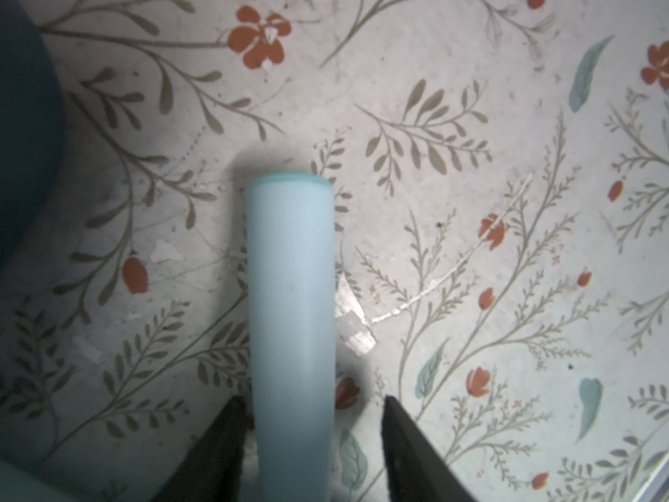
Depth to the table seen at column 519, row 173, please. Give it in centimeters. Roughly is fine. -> It's about 12 centimeters away.
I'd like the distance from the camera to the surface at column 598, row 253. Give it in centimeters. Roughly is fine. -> It's roughly 13 centimeters from the lens.
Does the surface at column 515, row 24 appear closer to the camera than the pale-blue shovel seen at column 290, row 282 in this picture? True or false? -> False
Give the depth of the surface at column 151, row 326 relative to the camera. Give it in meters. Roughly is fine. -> Somewhere near 0.09 meters.
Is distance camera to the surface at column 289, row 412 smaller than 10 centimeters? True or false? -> True
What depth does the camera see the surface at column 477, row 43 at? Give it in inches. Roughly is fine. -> Looks like 4 inches.
